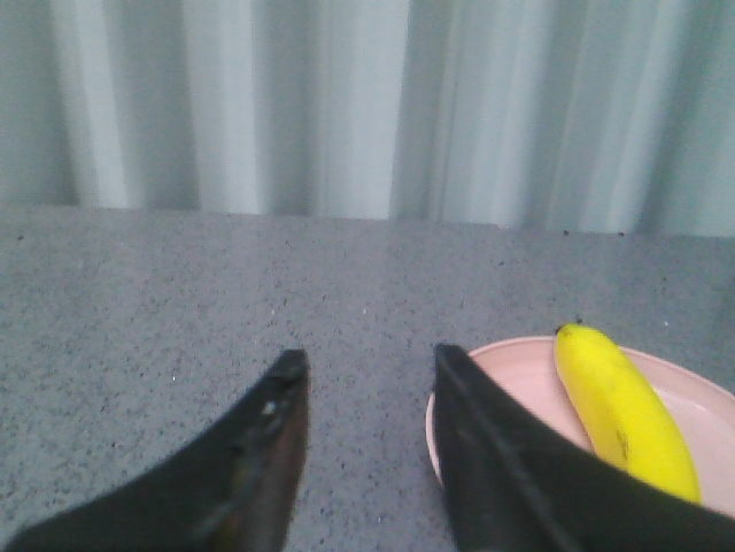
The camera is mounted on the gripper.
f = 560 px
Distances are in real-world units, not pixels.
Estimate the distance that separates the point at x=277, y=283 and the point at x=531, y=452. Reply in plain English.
My estimate is 43.9cm.
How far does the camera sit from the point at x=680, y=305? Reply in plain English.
Approximately 51.6cm.
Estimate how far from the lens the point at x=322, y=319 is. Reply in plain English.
Close to 45.1cm.
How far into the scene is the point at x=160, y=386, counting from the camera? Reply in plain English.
Looks like 36.2cm.
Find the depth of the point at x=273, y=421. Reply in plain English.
That's 8.5cm.
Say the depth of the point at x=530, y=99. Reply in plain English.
Approximately 61.1cm.
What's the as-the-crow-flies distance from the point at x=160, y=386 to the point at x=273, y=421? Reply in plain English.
Around 30.7cm, point to point.
